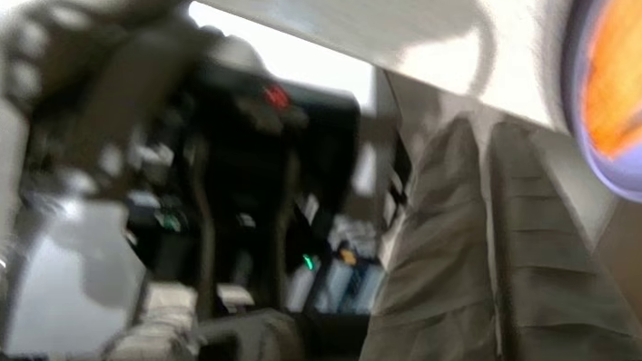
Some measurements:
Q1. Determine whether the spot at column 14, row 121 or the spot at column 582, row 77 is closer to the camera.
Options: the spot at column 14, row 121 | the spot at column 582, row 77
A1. the spot at column 582, row 77

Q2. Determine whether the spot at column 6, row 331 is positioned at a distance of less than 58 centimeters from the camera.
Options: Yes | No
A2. No

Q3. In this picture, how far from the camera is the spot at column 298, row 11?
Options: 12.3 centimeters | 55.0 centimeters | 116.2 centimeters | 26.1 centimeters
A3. 26.1 centimeters

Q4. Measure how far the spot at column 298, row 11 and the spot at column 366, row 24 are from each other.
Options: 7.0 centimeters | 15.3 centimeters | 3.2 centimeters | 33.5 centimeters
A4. 3.2 centimeters

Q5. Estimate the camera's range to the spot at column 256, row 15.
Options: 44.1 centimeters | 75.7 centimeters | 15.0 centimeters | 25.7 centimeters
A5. 25.7 centimeters

